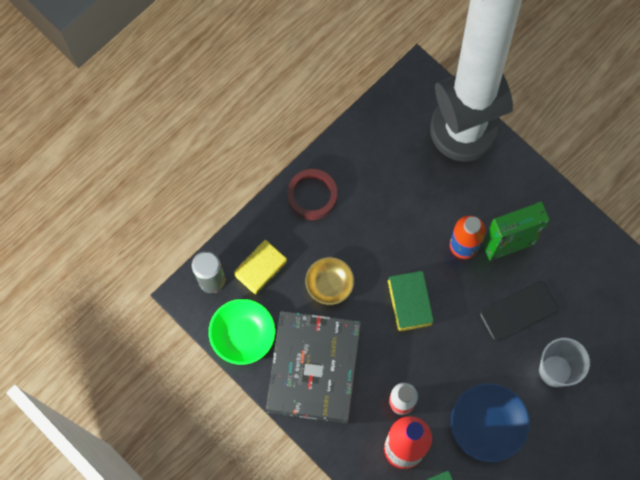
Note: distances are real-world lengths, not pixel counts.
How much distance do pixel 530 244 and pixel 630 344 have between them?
27.5 cm

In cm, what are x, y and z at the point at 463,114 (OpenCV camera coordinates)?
(26.9, -23.6, 236.9)

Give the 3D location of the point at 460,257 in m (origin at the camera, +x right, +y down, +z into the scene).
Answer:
(0.280, 0.035, 2.518)

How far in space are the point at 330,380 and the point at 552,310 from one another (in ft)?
1.519

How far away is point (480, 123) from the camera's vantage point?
94.64 inches

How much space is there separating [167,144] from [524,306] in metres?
1.393

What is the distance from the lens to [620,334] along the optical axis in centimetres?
247.7

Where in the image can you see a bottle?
[403, 398]

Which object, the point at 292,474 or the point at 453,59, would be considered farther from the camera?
the point at 453,59

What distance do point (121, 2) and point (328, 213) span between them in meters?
1.256

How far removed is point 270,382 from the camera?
2.403 metres

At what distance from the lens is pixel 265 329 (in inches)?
97.29

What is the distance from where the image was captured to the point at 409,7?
143.13 inches

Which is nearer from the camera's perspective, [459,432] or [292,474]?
[459,432]

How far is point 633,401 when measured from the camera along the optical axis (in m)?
2.443

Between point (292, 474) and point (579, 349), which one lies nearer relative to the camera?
point (579, 349)

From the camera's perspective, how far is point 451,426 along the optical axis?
2401 mm

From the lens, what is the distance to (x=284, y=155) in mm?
3520
